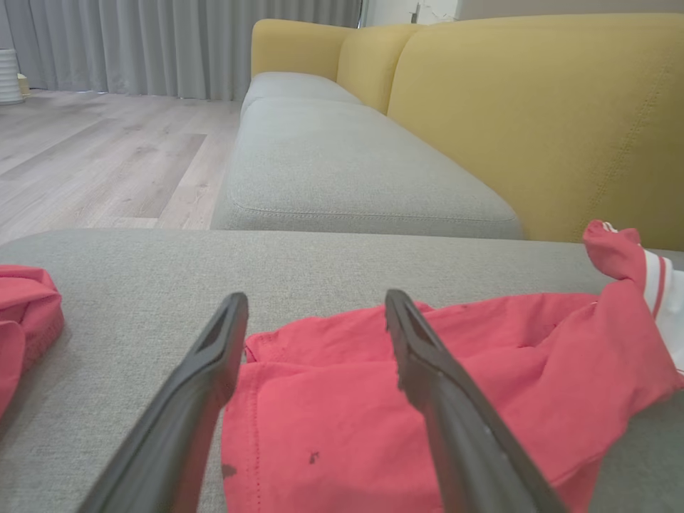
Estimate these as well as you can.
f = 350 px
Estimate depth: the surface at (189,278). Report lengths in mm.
299 millimeters
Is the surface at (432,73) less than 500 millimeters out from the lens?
no
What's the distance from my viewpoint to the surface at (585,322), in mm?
232 millimeters
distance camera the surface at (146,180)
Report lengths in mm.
1450 millimeters
